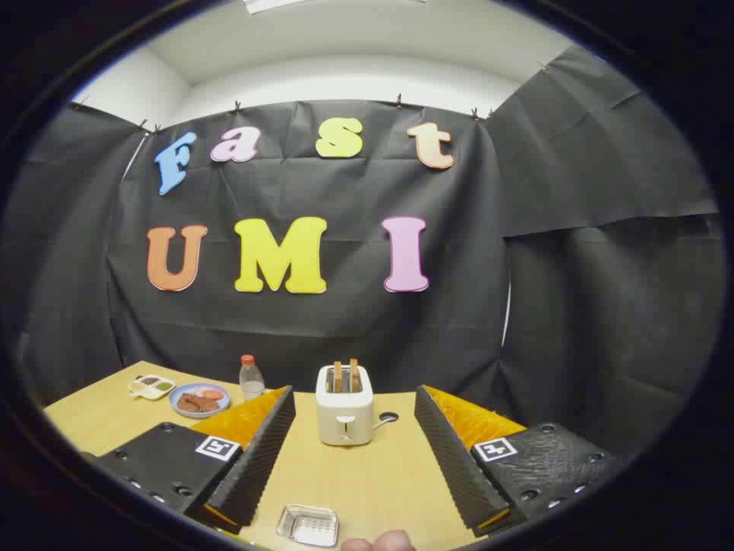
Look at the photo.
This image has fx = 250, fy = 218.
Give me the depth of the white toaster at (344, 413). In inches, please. 16 inches
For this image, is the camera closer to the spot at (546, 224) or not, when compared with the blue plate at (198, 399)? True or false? false
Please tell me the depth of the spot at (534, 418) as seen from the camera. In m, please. 0.54 meters
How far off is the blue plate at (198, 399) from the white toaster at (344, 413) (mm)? 456 millimeters
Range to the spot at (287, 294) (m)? 0.82 meters
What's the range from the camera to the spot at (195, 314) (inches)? 30 inches
